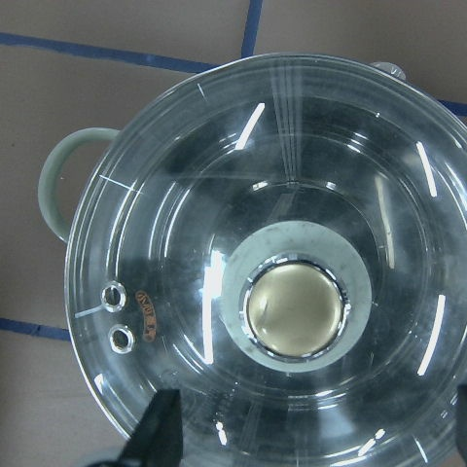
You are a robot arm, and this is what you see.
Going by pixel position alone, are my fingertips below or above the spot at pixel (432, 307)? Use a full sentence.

The fingertips appear below the spot at pixel (432, 307) in the picture.

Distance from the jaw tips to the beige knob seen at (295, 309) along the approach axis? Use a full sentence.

Ignoring sideways offset, the beige knob seen at (295, 309) is ahead of the fingertips along the tool axis by 21 mm.

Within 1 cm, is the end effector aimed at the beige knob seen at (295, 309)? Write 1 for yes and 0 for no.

0

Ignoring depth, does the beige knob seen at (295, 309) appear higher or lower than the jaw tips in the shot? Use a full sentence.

The beige knob seen at (295, 309) is higher in the shot.

